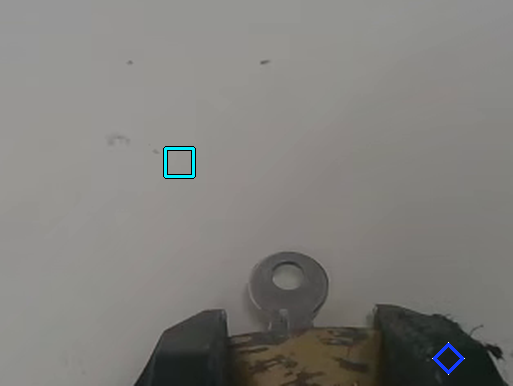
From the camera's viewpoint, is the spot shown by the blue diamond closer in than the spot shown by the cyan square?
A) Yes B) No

A

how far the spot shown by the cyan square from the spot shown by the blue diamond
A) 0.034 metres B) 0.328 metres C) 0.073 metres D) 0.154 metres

C

